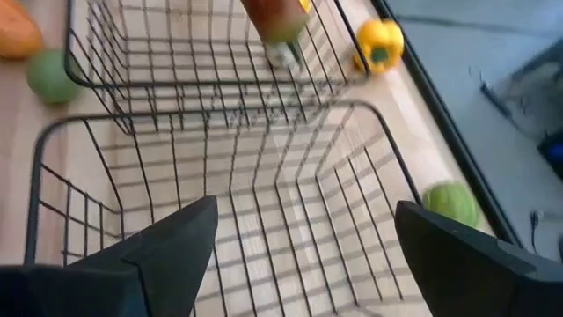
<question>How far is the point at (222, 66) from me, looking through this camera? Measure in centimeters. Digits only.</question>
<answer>41.5</answer>
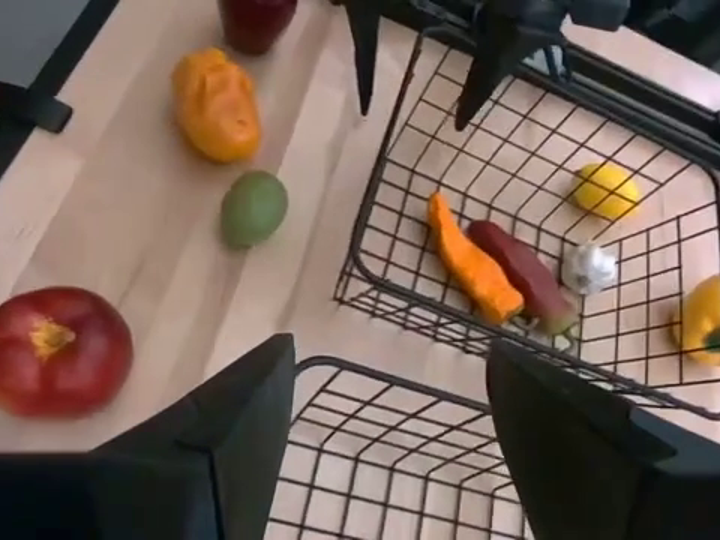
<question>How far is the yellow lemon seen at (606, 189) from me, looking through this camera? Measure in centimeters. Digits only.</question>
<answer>48.0</answer>
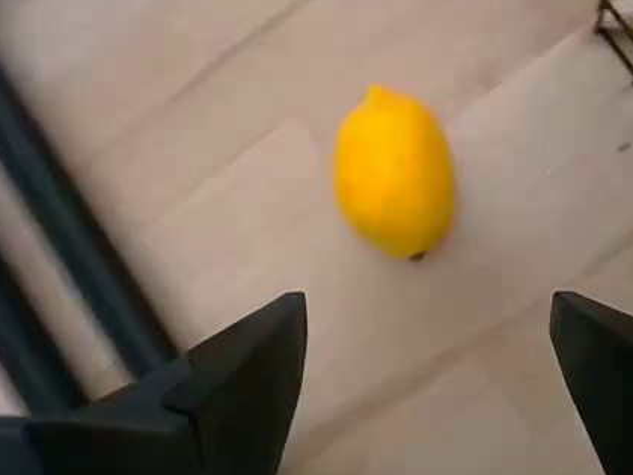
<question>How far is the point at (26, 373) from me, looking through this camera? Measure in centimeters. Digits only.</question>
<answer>25.2</answer>
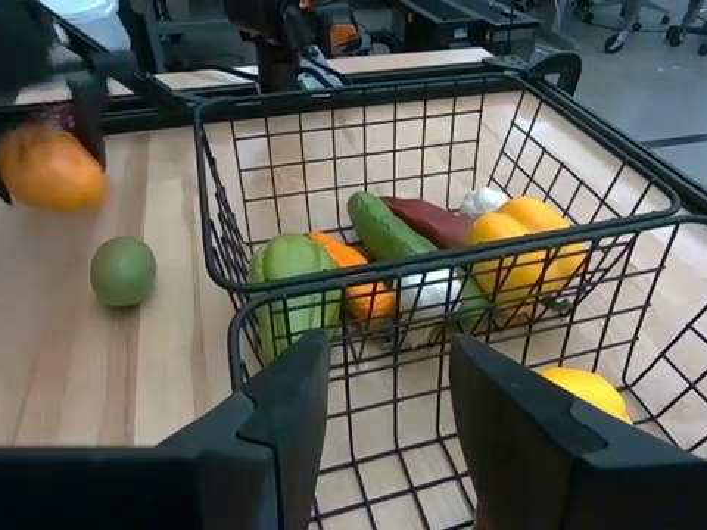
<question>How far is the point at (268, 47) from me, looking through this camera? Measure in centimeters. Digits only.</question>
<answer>58.9</answer>
